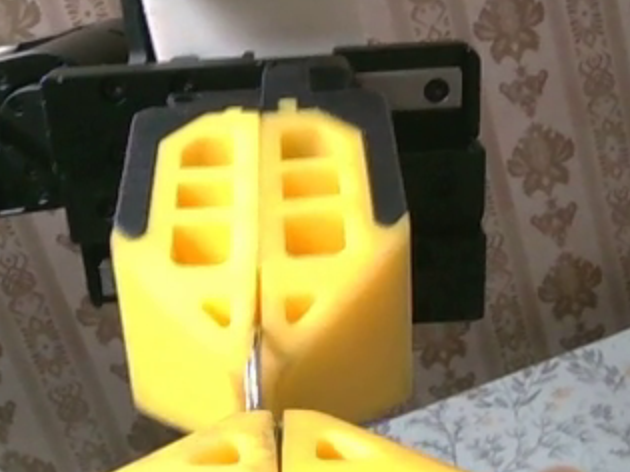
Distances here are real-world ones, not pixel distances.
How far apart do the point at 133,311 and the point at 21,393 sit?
0.655 meters

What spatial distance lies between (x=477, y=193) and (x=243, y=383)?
0.309 ft

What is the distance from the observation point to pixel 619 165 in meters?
0.770

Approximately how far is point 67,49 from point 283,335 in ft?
0.581

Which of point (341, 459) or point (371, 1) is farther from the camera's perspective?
point (371, 1)

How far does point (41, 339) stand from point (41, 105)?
1.661 feet

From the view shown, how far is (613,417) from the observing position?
641 millimetres

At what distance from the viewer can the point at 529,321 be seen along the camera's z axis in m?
0.804

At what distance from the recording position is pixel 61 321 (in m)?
0.708

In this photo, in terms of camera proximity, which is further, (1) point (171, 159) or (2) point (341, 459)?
(1) point (171, 159)

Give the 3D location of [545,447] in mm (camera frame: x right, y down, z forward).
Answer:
(177, 161, 632)

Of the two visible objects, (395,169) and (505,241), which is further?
(505,241)

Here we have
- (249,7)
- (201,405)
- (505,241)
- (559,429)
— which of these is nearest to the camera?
(201,405)

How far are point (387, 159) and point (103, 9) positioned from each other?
549 mm

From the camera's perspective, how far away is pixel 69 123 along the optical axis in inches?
6.85

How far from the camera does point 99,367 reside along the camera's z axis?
729mm

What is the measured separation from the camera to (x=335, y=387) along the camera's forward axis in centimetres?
12.1

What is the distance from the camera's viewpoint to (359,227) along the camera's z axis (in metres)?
0.130

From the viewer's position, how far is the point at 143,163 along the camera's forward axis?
14.3 centimetres

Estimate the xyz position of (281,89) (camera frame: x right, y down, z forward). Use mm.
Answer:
(-7, -30, 159)

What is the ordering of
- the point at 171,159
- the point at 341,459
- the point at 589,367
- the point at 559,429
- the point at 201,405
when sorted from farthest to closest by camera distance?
the point at 589,367
the point at 559,429
the point at 171,159
the point at 201,405
the point at 341,459

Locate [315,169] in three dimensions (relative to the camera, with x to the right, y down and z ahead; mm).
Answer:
(0, -12, 141)
